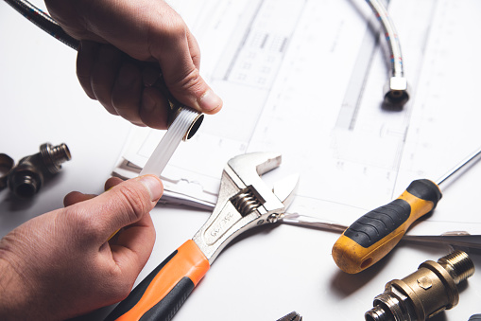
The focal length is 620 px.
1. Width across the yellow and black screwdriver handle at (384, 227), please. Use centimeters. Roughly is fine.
3 centimetres
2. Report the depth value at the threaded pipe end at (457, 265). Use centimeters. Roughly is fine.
44 centimetres
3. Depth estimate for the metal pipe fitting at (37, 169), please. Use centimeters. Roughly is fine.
51 centimetres
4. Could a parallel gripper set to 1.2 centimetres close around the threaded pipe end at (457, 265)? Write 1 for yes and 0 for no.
0
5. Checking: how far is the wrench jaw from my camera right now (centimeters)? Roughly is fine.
49 centimetres
